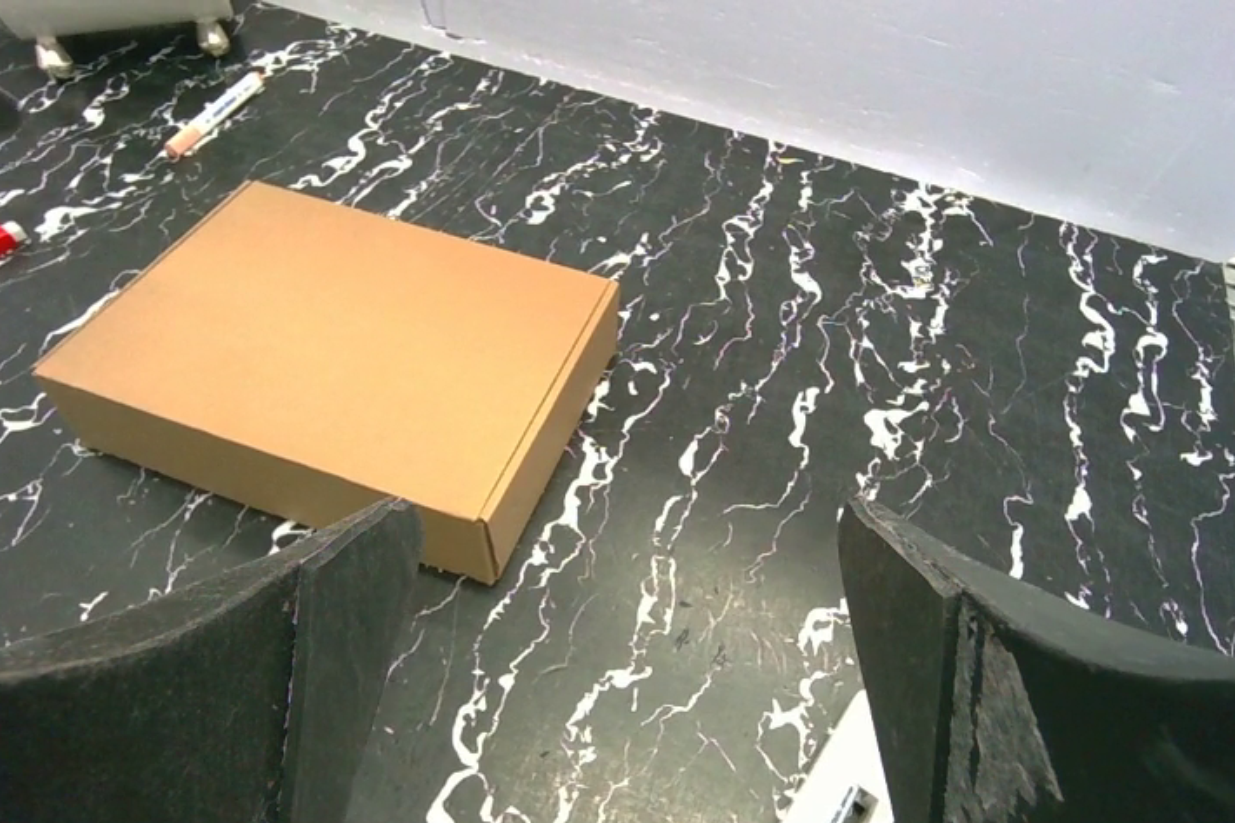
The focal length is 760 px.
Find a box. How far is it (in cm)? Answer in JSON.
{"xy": [341, 357], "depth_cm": 40.5}
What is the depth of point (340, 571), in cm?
11.2
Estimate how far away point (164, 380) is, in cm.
38.7
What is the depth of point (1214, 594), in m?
0.43
